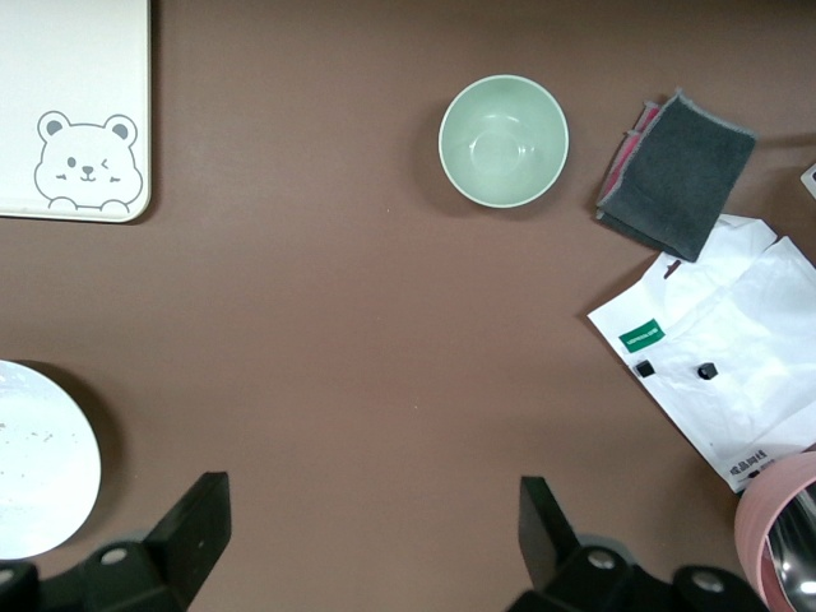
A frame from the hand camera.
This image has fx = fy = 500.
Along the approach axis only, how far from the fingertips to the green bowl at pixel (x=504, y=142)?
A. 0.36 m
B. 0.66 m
A.
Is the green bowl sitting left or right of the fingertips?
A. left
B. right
B.
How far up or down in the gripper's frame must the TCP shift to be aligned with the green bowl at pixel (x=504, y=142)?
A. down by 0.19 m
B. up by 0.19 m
B.
